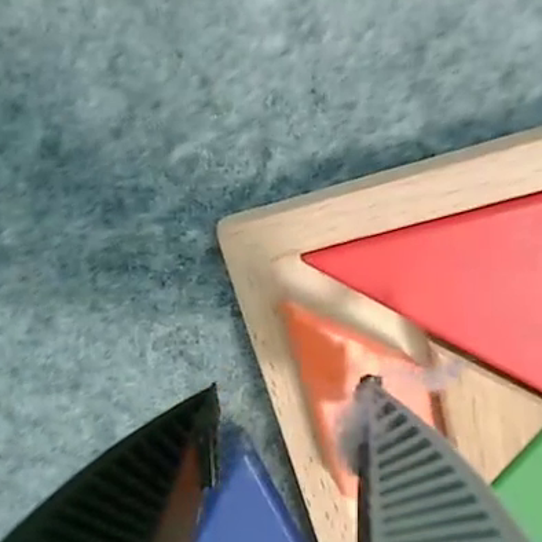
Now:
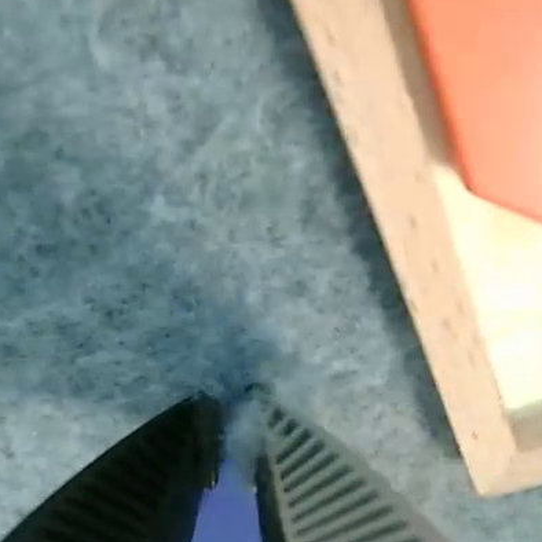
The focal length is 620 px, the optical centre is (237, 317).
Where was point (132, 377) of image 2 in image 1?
hidden
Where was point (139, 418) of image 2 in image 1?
out of view
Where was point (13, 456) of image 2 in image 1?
out of view
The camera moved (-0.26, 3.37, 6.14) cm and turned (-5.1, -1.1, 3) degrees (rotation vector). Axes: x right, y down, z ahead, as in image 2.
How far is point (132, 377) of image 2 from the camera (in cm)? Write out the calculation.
In image 1: hidden, so can't triangulate
Depth ~ 11.6 cm
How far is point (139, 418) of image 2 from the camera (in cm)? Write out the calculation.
In image 1: out of view, so can't triangulate
Depth ~ 12.1 cm
